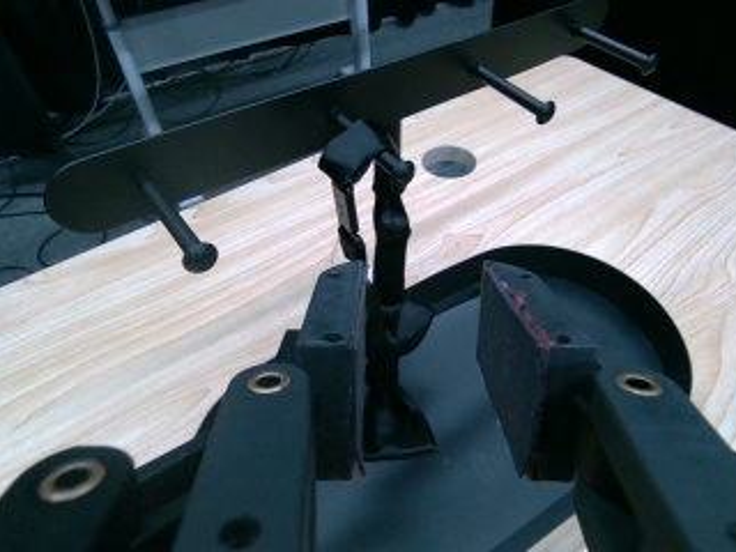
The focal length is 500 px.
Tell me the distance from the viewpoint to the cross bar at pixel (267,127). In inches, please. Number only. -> 6.3
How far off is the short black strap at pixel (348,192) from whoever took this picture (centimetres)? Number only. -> 16.1
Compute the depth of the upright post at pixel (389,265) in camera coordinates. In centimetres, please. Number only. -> 21.1
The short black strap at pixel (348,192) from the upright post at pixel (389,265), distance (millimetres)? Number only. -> 57
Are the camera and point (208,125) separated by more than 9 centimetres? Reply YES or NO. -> YES
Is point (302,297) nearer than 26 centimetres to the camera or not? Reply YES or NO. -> NO
